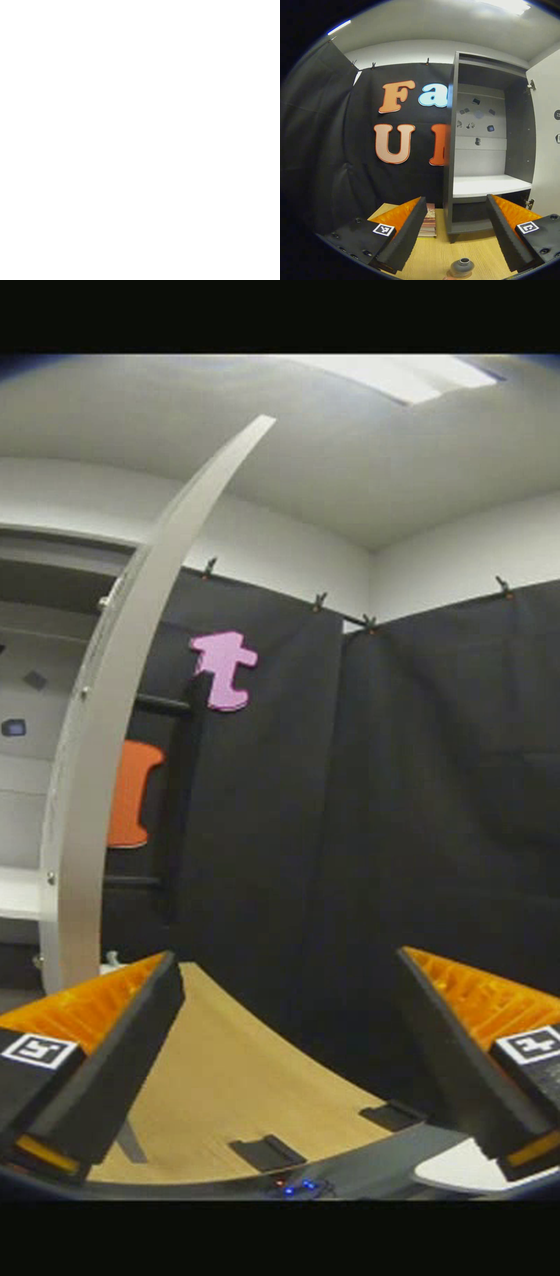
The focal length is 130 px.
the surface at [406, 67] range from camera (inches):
36
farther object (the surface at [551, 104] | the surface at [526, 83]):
surface at [526, 83]
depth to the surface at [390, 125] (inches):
34
